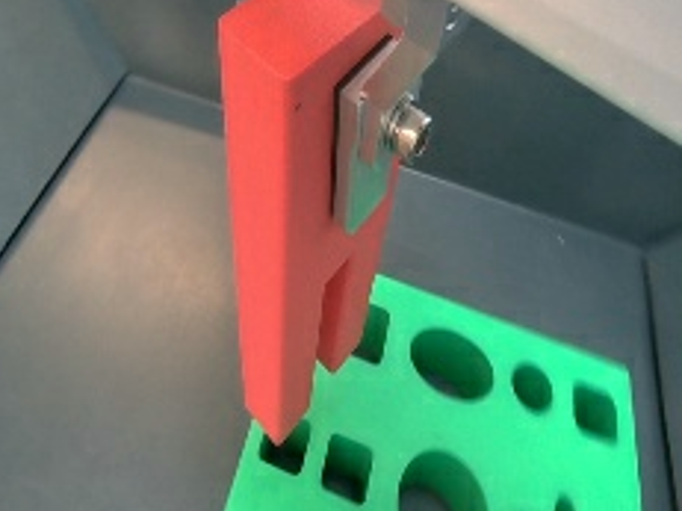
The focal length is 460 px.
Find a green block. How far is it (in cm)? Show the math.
Location: (465, 474)
Endpoints: (243, 459), (636, 459)
Apparent span = 636 - 243 = 393 px
True span ≈ 24.0 cm
Depth = focal length * true span / apparent span = 460 * 24.0 / 393 = 28.1 cm
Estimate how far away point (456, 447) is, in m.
0.281
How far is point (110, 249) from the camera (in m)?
0.402
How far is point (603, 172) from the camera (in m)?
0.402
